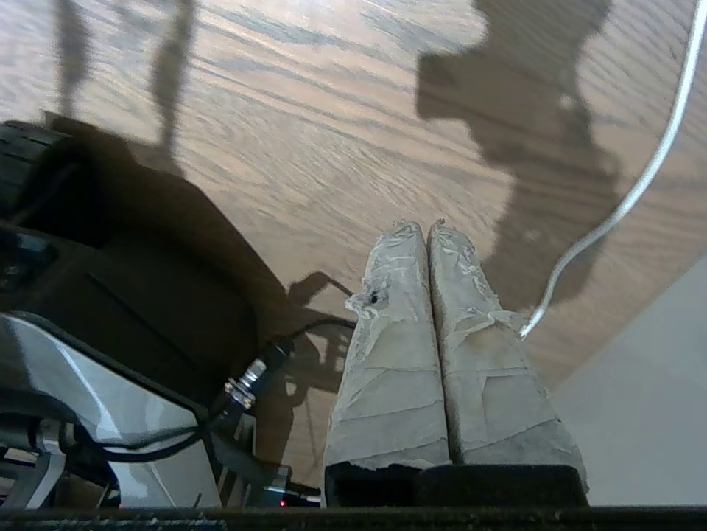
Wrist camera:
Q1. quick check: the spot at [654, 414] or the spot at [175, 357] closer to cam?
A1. the spot at [175, 357]

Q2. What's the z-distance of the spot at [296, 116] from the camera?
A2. 47.9 cm

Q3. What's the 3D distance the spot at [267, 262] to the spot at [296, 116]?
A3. 20.2 cm

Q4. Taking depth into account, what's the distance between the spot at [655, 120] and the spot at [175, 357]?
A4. 49.1 cm

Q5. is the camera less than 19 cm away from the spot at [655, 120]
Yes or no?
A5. no

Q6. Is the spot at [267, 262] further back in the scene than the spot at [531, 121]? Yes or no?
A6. yes

